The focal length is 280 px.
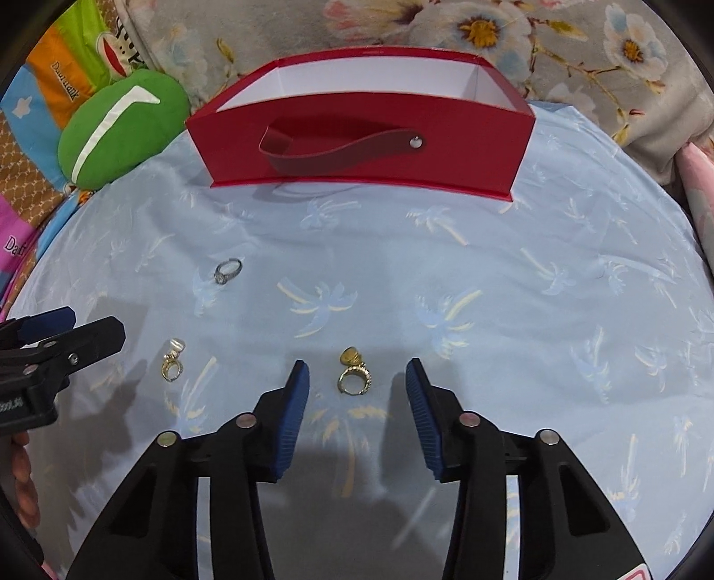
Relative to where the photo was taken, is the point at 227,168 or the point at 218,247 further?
the point at 227,168

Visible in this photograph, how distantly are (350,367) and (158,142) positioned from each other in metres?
0.661

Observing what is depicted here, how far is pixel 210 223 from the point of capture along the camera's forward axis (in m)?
0.223

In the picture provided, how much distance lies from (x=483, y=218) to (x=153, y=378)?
273mm

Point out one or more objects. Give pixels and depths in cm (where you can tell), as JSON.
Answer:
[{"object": "gold pearl earring", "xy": [173, 364], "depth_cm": 14.1}, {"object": "grey floral blanket", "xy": [512, 31]}, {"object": "blue palm-print cloth", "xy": [535, 312], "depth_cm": 15.1}, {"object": "silver ring", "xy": [227, 270]}, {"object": "gold hoop earring", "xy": [354, 372]}]

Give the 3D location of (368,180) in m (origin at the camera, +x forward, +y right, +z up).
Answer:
(0.243, 0.009, 0.112)

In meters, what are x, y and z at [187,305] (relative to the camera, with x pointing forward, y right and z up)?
(0.168, -0.121, -0.004)

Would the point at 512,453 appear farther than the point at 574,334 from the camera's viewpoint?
No

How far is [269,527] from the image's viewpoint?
0.293 ft

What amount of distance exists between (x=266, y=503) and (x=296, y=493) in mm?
17

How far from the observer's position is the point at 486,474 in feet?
0.174

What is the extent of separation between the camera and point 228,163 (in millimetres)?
245

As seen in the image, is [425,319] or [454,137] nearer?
[425,319]

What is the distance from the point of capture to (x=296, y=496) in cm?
10.0

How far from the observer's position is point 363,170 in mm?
234

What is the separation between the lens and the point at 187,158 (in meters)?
0.340

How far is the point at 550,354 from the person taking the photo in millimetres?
133

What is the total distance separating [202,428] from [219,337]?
0.057m
